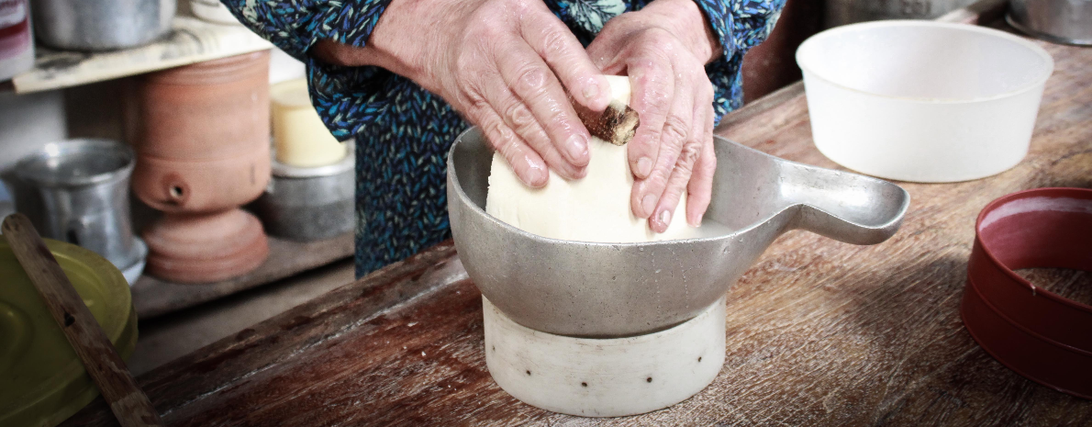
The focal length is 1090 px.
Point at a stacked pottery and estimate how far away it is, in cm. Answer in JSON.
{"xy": [203, 165], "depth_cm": 155.2}
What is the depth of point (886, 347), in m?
0.82
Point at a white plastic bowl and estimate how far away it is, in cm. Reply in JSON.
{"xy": [923, 97], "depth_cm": 102.3}
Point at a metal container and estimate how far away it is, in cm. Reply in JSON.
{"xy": [654, 265], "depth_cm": 70.2}
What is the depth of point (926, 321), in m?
0.84
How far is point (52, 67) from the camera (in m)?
1.36
